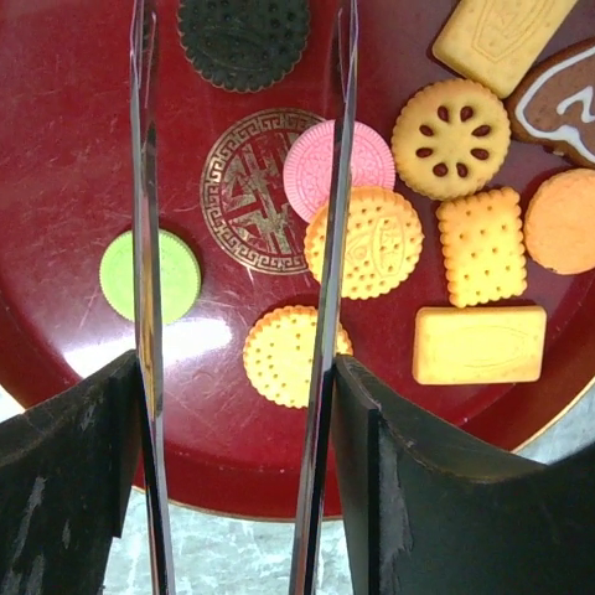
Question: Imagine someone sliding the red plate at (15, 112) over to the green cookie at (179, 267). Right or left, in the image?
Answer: right

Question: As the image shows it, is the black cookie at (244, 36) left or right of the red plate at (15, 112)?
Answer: right

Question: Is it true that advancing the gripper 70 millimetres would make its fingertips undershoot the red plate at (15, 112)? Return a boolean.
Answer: true

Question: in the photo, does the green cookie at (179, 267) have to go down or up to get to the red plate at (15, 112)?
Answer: up

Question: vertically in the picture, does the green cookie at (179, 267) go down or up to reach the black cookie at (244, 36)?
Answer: up

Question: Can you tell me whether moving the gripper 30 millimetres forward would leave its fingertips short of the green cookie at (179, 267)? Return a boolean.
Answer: true

